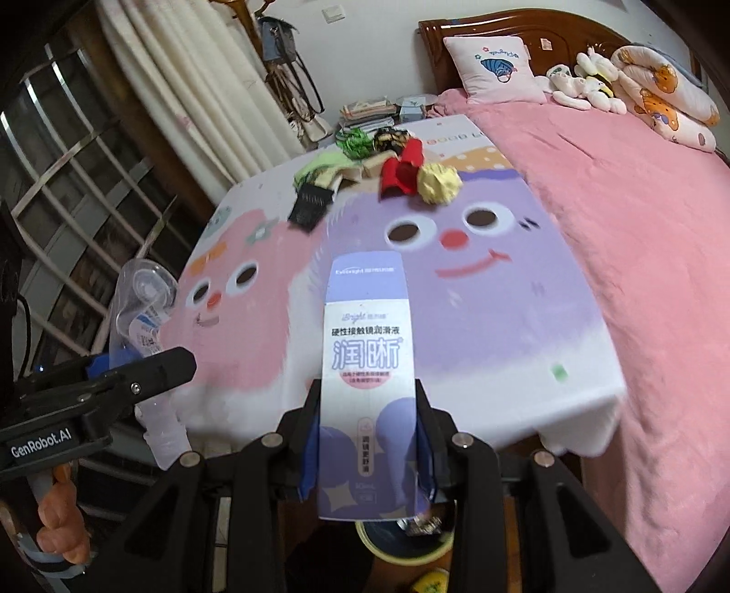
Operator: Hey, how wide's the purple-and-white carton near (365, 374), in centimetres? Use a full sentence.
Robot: The width across the purple-and-white carton near (365, 374) works out to 3.4 centimetres.
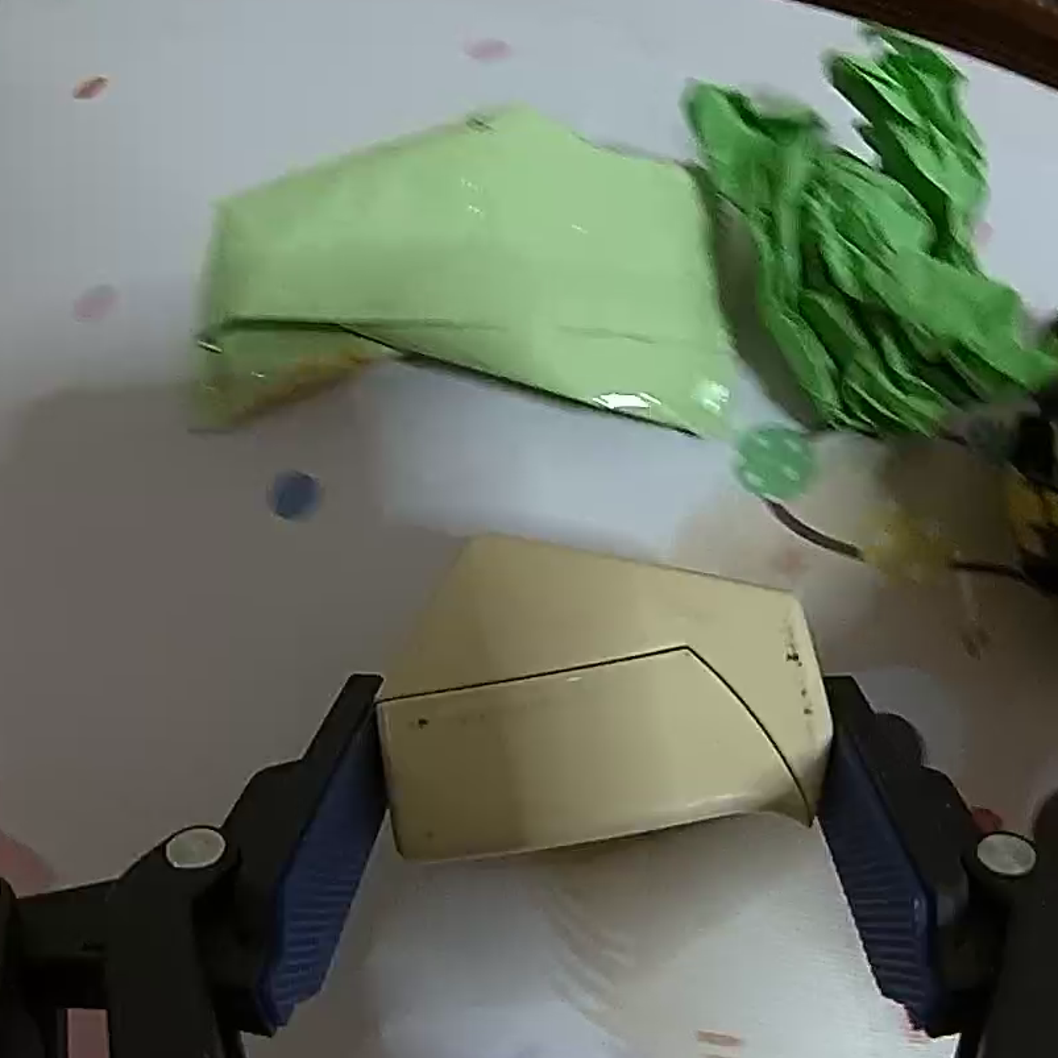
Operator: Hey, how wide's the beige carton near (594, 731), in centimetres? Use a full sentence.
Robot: The width across the beige carton near (594, 731) works out to 3.9 centimetres.
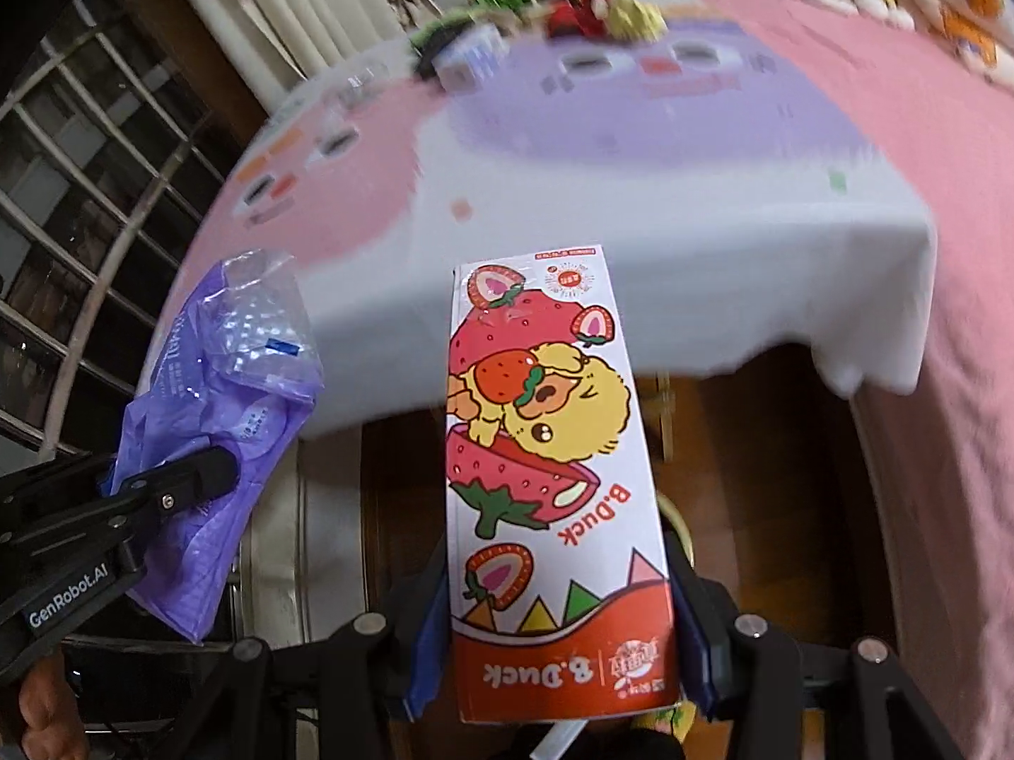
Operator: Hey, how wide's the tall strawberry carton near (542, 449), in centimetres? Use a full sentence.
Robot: The width across the tall strawberry carton near (542, 449) works out to 4.9 centimetres.
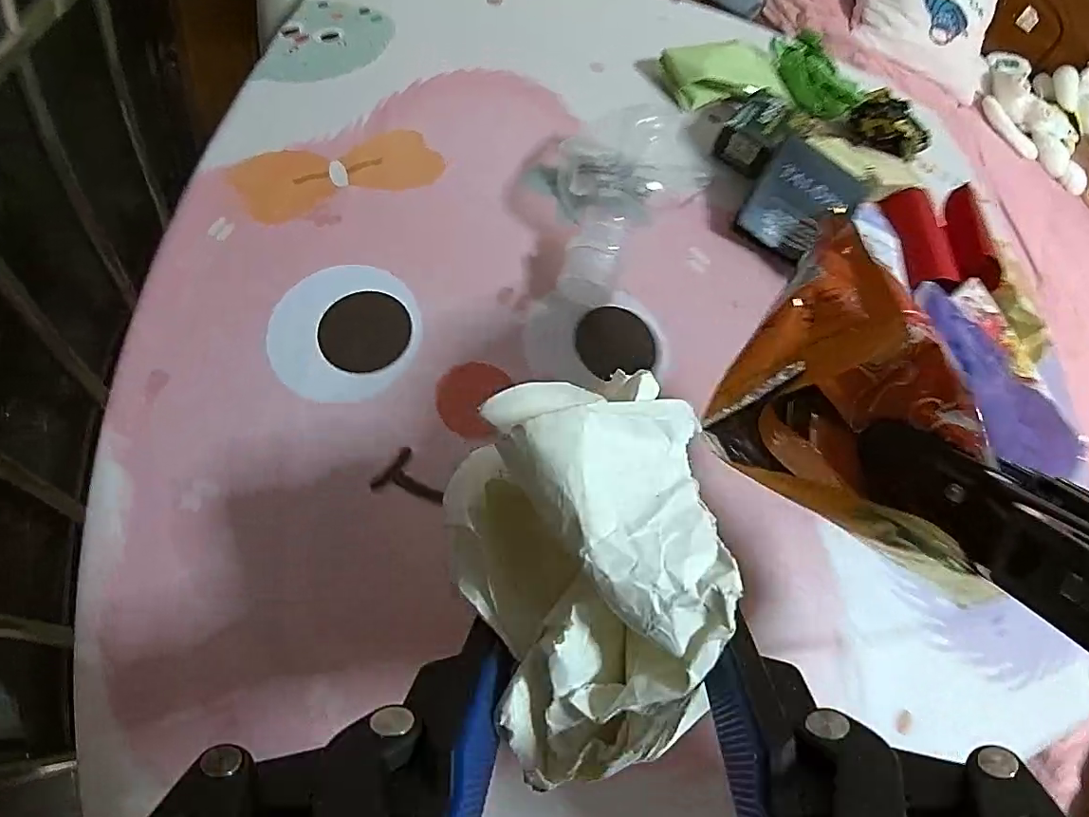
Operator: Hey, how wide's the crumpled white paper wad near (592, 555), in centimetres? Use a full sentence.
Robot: The width across the crumpled white paper wad near (592, 555) works out to 4.5 centimetres.
